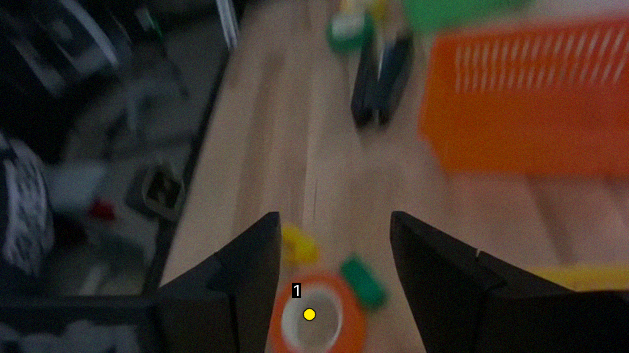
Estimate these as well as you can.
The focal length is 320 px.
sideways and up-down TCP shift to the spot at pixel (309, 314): Left: 1.3 cm and down: 12.1 cm
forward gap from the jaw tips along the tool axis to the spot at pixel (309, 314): 8.6 cm
